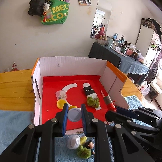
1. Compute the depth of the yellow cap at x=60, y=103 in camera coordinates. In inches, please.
9
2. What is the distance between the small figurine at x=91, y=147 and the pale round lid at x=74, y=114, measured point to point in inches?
5
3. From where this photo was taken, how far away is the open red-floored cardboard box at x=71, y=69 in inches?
12
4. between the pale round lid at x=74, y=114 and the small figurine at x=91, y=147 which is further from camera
small figurine
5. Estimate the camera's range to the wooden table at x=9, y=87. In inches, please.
9
